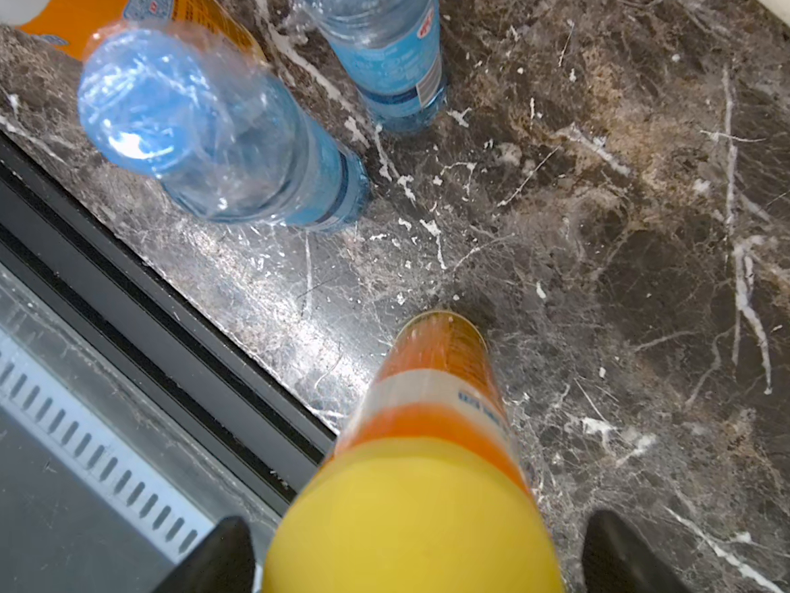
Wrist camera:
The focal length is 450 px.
Question: What's the spacing between the jaw tips and the small orange yellow-capped bottle at (413, 585) in centimeters? No need to be exact.
Answer: 3 centimetres

